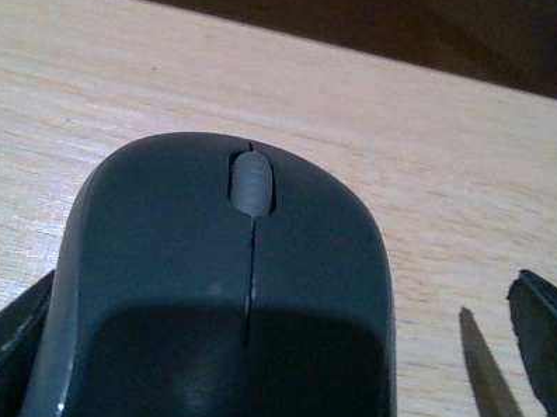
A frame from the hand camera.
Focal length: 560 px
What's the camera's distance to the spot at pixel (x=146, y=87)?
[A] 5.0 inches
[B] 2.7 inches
A
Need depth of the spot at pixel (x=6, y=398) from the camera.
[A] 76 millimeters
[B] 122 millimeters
A
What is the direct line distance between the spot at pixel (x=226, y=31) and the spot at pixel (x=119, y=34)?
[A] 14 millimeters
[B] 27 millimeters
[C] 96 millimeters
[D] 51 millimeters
B
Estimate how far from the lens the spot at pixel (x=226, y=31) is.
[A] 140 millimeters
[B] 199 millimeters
A
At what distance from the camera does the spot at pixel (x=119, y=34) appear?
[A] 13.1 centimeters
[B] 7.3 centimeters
A
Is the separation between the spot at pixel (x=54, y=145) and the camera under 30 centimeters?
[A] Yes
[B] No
A
